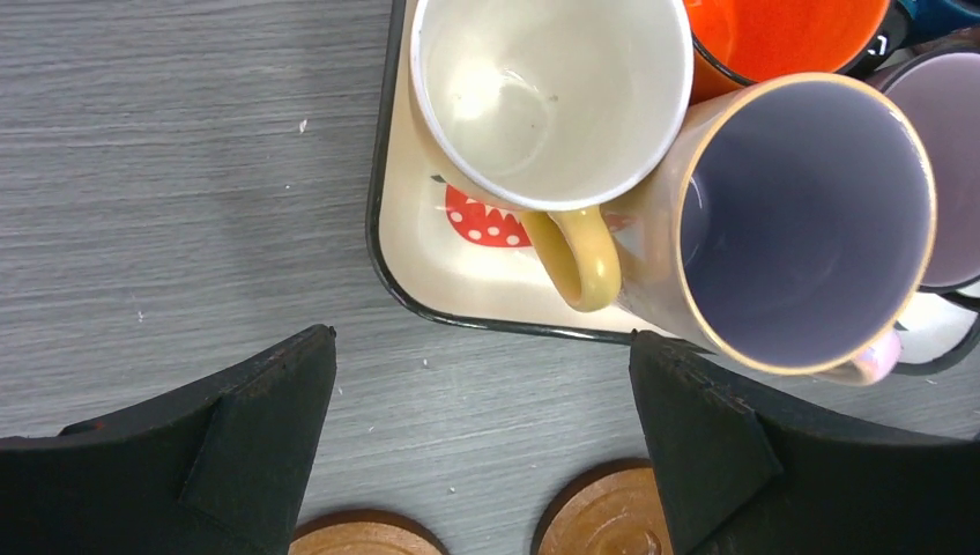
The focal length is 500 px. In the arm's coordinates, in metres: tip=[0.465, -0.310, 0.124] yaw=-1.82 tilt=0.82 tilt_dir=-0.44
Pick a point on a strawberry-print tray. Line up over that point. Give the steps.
Strawberry-print tray: pixel (454, 257)
Going straight down, the gripper lands at: (447, 307)
Offset right in the image: about 0.005 m
Offset up in the image: about 0.023 m
Image right, in the arm's axes = (cos(yaw), sin(yaw)) = (cos(-1.82), sin(-1.82)) = (-0.247, -0.969)
Image up, in the arm's axes = (-sin(yaw), cos(yaw)) = (0.969, -0.247)
Move = offset right * image right + offset up * image up = 0.005 * (-0.247, -0.969) + 0.023 * (0.969, -0.247) = (0.021, -0.011) m
Goal = tip + move = (0.465, -0.310) + (0.021, -0.011) = (0.486, -0.321) m
Length of the move = sqrt(0.021^2 + (-0.011)^2) = 0.024 m
Lined up already (within 0.02 m)? 0.024 >= 0.02, so no
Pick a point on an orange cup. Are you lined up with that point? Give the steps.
Orange cup: pixel (764, 39)
Going straight down, the gripper lands at: (447, 307)
Offset right in the image: about 0.134 m
Offset up in the image: about 0.118 m
Image right, in the arm's axes = (cos(yaw), sin(yaw)) = (cos(-1.82), sin(-1.82)) = (-0.247, -0.969)
Image up, in the arm's axes = (-sin(yaw), cos(yaw)) = (0.969, -0.247)
Move = offset right * image right + offset up * image up = 0.134 * (-0.247, -0.969) + 0.118 * (0.969, -0.247) = (0.081, -0.159) m
Goal = tip + move = (0.465, -0.310) + (0.081, -0.159) = (0.546, -0.469) m
Length of the move = sqrt(0.081^2 + (-0.159)^2) = 0.178 m
Lined up (within 0.02 m)? 0.178 >= 0.02, so no
